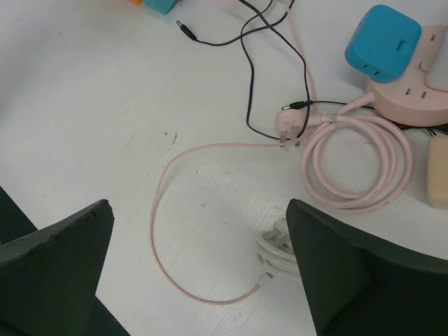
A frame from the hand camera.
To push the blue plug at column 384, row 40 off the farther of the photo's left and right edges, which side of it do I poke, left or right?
right
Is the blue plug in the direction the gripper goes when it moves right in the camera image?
yes
